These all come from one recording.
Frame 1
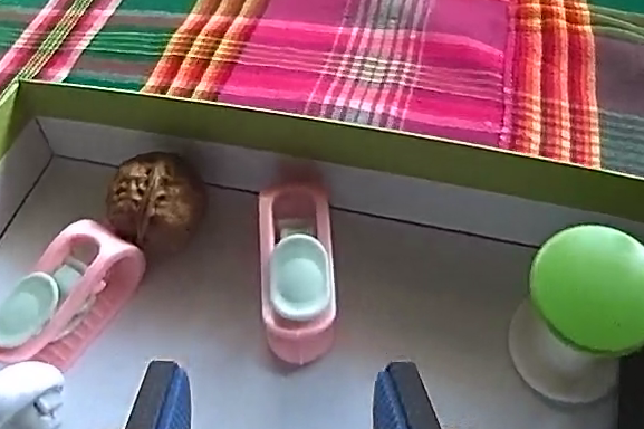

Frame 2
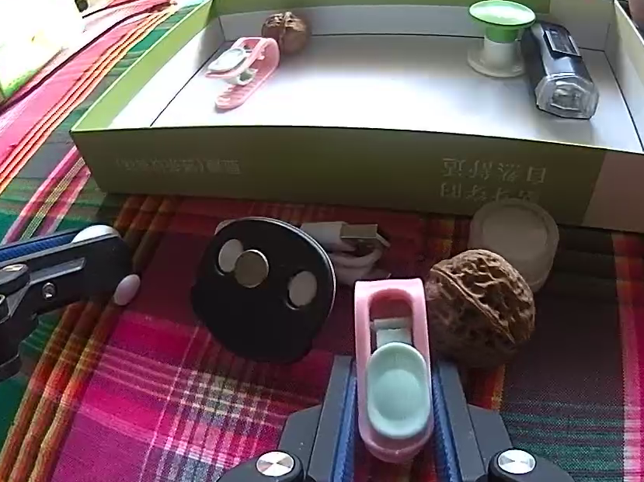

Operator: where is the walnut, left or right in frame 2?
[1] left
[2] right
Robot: 2
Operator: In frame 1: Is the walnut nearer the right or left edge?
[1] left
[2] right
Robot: 1
